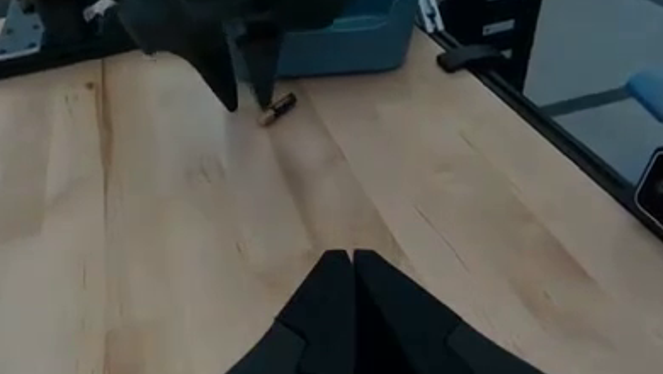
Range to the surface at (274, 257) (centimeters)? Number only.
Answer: 35.3
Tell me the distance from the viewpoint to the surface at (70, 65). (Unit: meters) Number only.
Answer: 0.579
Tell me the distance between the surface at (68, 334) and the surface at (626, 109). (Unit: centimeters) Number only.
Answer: 197.7
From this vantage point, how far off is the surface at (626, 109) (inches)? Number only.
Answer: 74.6
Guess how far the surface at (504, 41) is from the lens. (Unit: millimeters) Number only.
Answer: 729
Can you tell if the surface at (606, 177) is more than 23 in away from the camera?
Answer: no
